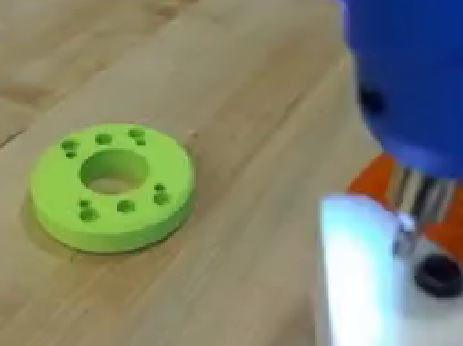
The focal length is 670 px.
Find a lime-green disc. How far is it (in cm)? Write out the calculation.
Pixel: (119, 156)
Edges: (30, 188), (193, 188)
Apparent span = 193 - 30 = 163 px
Real span ≈ 8.6 cm
Depth = focal length × real span / apparent span = 670 × 8.6 / 163 = 35.3 cm
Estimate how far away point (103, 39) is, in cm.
50.9
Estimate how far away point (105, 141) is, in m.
0.39
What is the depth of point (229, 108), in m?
0.46
